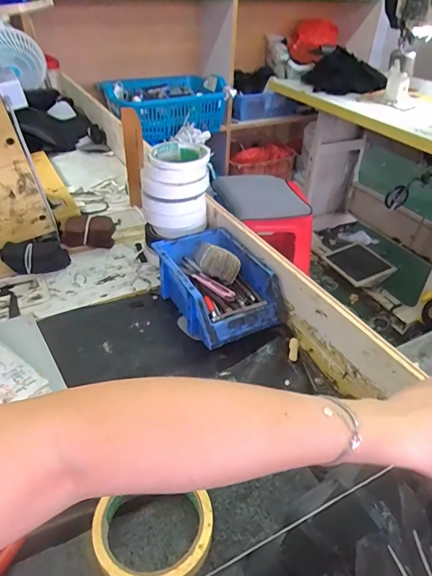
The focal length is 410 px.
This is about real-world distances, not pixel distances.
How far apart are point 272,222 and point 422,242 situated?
91.0 cm

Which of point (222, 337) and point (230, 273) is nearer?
point (222, 337)

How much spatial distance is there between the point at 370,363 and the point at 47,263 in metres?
0.504

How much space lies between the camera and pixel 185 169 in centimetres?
59.4

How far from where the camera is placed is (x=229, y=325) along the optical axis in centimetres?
51.9

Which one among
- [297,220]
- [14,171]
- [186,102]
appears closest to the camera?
[14,171]

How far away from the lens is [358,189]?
2.603 meters

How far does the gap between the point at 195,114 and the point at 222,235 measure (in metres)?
1.580

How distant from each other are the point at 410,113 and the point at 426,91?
0.397m

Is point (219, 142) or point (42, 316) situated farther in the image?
point (219, 142)

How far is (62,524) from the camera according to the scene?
1.167ft

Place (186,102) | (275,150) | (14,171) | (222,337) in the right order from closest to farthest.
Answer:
(222,337) → (14,171) → (186,102) → (275,150)

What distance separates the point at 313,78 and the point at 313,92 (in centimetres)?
6.7

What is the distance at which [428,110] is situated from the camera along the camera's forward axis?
6.238 ft

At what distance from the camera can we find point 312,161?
236.4 cm

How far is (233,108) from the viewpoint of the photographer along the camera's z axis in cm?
235.3

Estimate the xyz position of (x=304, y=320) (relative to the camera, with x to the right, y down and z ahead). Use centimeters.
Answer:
(11.5, 4.2, 53.2)

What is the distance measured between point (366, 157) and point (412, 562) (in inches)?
96.05

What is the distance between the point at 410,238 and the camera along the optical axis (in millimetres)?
2095

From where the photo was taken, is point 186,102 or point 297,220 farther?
point 186,102

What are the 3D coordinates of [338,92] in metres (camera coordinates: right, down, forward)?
(0.611, -0.974, 2.045)

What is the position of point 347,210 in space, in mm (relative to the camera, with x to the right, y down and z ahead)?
(866, -511, 2704)

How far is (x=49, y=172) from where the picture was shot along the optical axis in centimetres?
102.4
